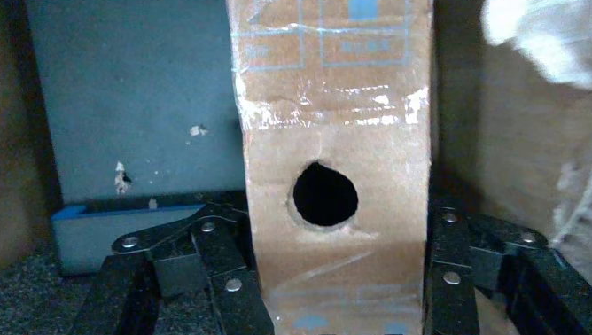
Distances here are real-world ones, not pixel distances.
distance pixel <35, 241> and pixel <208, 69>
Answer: 8.0 inches
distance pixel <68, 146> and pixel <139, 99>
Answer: 2.4 inches
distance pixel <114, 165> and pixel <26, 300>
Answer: 3.9 inches
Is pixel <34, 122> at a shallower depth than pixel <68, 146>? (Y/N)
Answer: N
